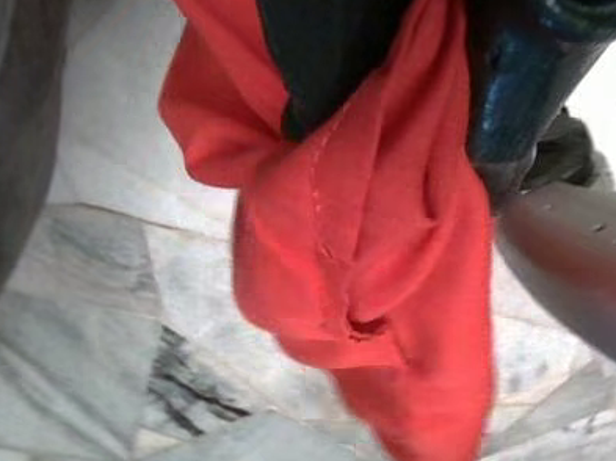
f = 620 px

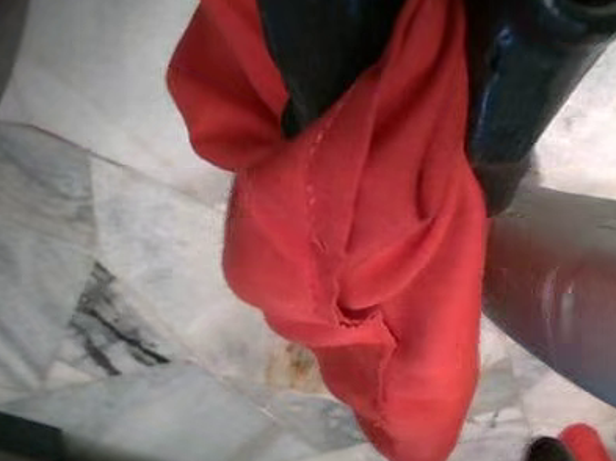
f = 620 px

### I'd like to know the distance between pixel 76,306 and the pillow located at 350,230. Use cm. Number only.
93.6

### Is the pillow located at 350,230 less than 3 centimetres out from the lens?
nope

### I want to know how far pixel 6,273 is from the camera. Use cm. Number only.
90.1

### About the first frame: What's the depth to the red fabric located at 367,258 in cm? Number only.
6.8

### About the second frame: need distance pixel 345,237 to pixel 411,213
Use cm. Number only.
0.8

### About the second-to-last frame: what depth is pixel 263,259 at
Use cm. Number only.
8.3

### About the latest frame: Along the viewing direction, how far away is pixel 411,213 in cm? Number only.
6.0

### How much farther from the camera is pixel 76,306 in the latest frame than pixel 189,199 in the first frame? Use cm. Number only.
12.7

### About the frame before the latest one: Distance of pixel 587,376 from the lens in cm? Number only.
95.4

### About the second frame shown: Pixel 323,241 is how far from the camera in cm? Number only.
6.7

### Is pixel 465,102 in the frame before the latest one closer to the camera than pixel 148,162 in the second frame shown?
yep

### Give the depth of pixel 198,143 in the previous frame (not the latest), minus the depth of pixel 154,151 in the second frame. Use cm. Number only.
-71.0

